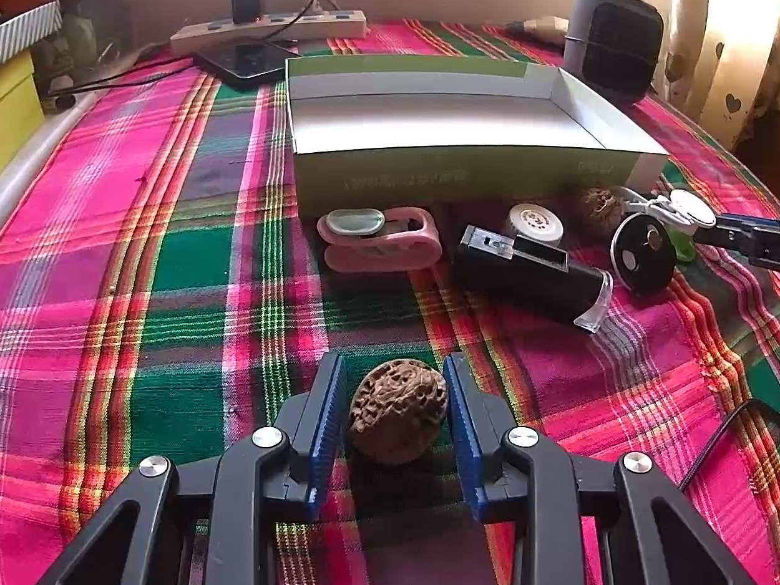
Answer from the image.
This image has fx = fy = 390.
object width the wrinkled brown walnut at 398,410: 27 millimeters.
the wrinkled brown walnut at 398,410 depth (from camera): 97 millimeters.
